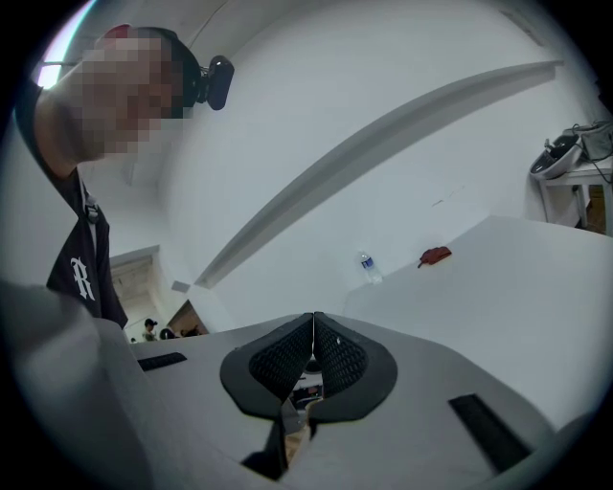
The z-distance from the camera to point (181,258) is 47.2 inches.
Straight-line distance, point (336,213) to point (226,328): 69.8 inches.
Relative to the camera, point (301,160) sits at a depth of 23.3 inches.
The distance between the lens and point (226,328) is 56.7 inches.
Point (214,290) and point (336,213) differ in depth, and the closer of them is point (336,213).
